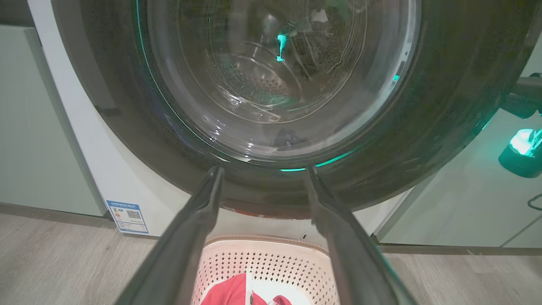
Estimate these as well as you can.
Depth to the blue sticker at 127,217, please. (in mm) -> 460 mm
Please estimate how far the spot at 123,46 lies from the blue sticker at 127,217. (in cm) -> 38.4 cm
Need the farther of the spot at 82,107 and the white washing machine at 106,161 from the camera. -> The white washing machine at 106,161
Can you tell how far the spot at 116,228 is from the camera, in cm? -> 54.1 cm
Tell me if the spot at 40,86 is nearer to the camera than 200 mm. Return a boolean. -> False
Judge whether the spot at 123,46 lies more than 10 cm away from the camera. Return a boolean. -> True
